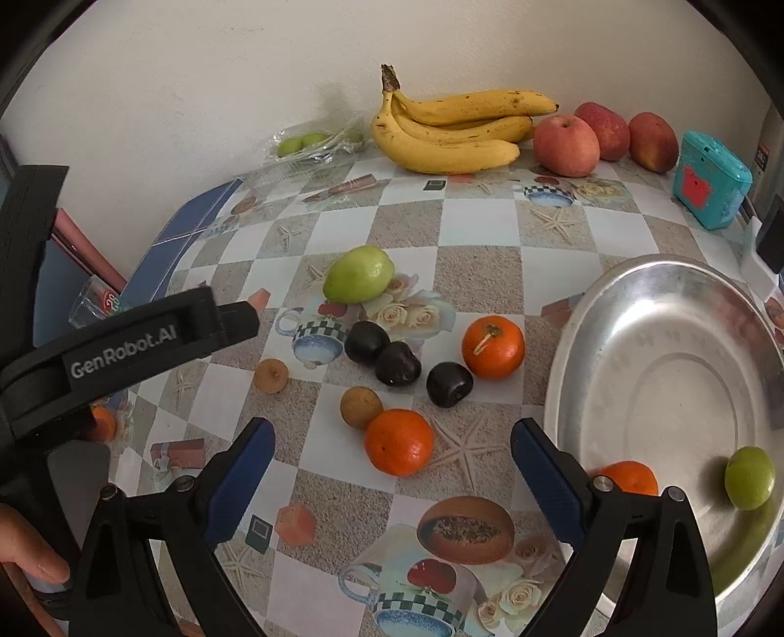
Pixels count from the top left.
the green fruit at (360,275) grip opening:
0.038 metres.
the green fruit at (360,275) size along longest axis:
0.054 metres.
farther item, the green fruit at (360,275) vs the small brown round fruit at (360,403):
The green fruit.
the orange at (398,439) width across:
0.036 metres.
